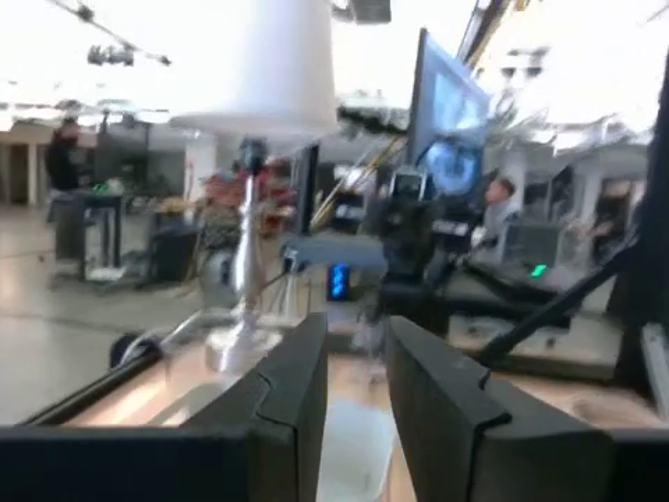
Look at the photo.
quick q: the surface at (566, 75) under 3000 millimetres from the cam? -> No.
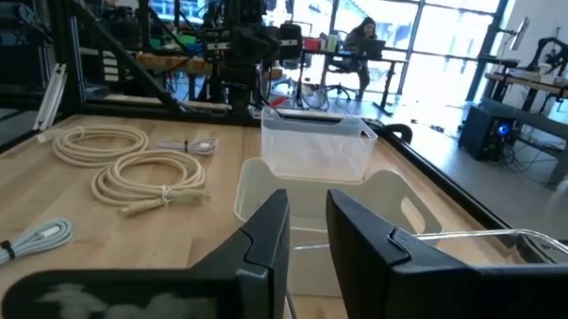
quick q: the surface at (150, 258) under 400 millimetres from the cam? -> Yes.
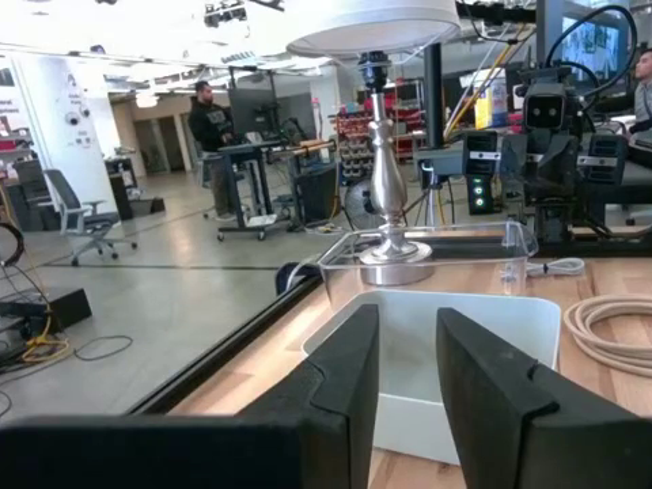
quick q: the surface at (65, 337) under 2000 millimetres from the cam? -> No.
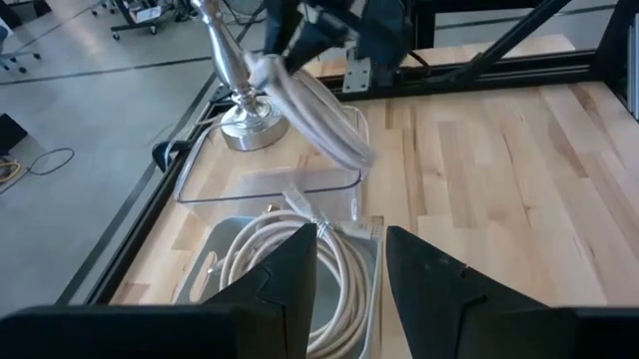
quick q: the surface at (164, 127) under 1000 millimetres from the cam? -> No.
